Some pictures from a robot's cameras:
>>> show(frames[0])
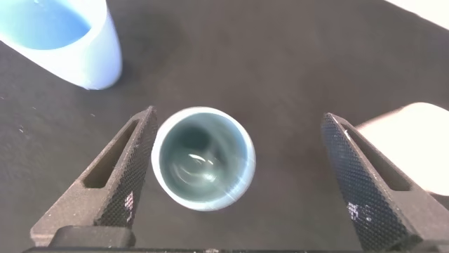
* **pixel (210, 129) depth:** 21 cm
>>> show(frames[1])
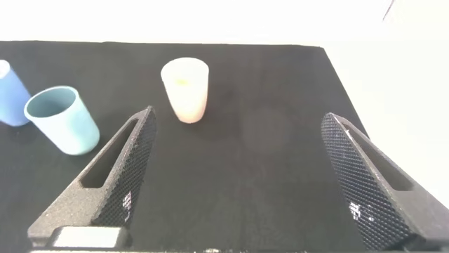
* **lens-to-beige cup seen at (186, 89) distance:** 37 cm
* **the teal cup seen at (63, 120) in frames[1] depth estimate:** 33 cm
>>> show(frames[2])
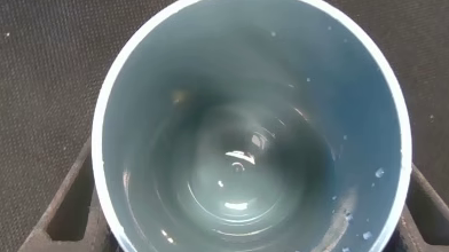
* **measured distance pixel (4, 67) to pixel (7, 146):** 4 cm
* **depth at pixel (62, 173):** 17 cm
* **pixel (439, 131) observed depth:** 22 cm
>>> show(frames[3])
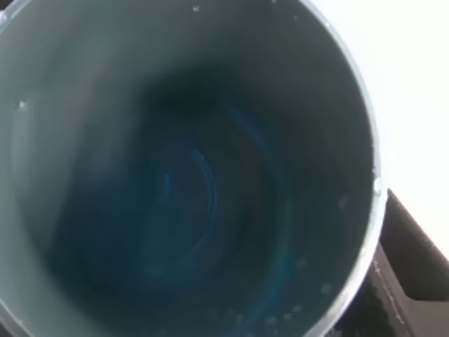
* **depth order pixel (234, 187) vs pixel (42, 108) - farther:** pixel (234, 187)
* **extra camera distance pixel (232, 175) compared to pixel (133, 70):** 2 cm
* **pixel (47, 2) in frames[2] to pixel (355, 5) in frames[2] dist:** 16 cm
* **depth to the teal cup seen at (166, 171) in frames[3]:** 13 cm
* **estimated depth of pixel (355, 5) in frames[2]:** 21 cm
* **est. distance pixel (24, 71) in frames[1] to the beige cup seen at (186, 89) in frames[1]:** 46 cm
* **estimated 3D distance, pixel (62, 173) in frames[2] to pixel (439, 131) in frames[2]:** 21 cm
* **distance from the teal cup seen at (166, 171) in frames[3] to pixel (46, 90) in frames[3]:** 5 cm
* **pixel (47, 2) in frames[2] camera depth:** 17 cm
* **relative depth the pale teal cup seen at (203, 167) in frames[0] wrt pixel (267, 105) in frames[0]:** -4 cm
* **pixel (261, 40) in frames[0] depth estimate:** 31 cm
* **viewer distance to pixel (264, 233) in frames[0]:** 26 cm
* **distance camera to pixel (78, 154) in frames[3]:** 12 cm
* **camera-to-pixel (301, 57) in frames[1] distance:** 60 cm
